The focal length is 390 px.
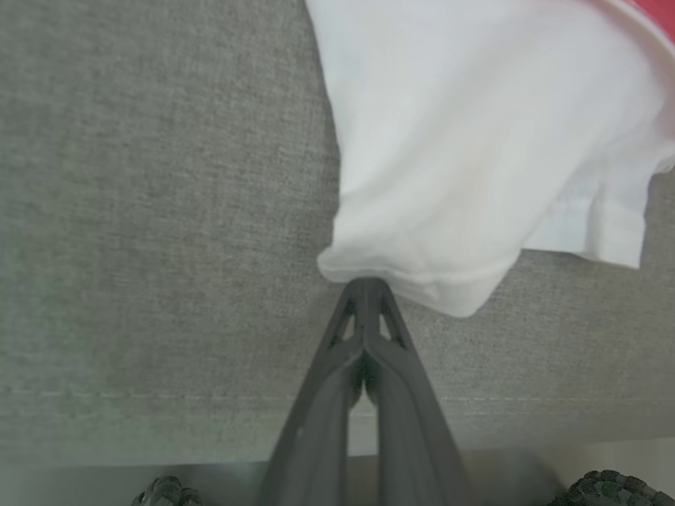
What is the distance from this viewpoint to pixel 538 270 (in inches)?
4.72

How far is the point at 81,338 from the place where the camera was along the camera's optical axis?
0.299 ft

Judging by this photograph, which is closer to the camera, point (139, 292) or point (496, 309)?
point (139, 292)

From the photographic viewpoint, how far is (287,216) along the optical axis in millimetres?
98

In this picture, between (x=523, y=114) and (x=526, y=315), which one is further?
(x=526, y=315)

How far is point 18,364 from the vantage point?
3.51 inches

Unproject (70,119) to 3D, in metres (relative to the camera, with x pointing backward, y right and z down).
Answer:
(-0.082, -0.056, -0.028)

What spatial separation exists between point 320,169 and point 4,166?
66 mm

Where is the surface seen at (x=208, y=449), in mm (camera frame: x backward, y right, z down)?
(-107, -35, 54)

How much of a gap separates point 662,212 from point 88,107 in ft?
0.572

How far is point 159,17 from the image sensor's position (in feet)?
0.270

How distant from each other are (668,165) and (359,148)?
10.4 centimetres

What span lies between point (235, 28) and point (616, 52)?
0.102 m

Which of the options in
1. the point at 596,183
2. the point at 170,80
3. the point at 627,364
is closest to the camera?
the point at 170,80

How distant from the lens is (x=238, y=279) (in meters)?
0.098

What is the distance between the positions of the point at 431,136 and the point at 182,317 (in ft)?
0.245

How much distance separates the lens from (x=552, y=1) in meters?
0.100

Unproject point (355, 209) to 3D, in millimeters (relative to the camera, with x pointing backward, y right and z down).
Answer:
(-89, 4, -10)

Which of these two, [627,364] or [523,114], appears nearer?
[523,114]

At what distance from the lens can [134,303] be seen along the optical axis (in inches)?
3.64

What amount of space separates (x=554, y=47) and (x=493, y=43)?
0.059ft

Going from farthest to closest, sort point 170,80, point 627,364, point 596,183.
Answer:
1. point 627,364
2. point 596,183
3. point 170,80

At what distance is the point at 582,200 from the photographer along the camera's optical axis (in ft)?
0.367
